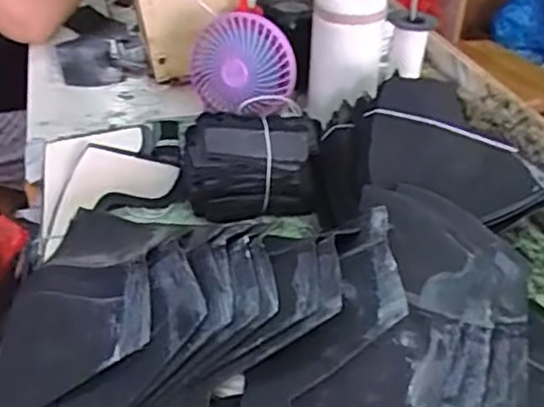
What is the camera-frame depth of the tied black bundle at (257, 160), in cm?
70.0
